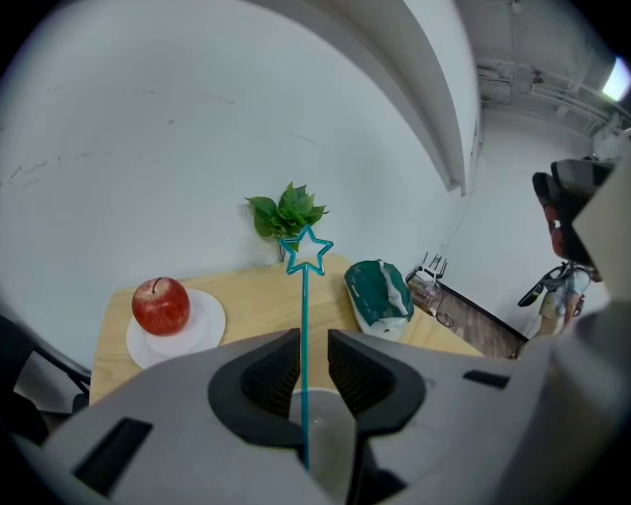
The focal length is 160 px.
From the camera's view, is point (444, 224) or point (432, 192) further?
point (444, 224)

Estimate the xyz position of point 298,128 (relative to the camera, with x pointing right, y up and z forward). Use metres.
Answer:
(-0.038, 0.275, 0.292)

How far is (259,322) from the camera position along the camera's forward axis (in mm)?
240

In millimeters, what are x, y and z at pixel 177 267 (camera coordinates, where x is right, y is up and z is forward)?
(-286, -31, 264)

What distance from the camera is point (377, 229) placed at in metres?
0.678

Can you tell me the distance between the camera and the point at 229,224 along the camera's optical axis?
30.3 centimetres

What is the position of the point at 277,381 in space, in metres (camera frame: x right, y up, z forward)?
(-0.023, -0.077, 0.076)

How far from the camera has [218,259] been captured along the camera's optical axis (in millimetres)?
316

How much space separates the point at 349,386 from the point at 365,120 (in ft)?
1.920

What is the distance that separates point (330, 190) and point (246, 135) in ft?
0.841

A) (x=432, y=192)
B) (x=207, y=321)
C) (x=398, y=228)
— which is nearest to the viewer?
(x=207, y=321)

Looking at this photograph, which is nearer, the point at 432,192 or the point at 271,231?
the point at 271,231

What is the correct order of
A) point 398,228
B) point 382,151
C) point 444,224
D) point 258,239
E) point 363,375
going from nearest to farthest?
1. point 363,375
2. point 258,239
3. point 382,151
4. point 398,228
5. point 444,224

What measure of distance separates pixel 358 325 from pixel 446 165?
164.0cm

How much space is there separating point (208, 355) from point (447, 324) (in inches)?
86.87

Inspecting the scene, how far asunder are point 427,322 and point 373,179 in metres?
0.483

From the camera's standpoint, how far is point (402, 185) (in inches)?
26.17

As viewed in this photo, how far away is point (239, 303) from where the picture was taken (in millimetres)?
262

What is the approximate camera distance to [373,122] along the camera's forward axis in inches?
15.65

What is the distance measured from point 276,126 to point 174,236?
297 mm

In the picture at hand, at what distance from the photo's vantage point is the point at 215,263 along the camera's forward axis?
31.5 cm

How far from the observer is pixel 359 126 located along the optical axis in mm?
378

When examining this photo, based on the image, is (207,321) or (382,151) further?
(382,151)
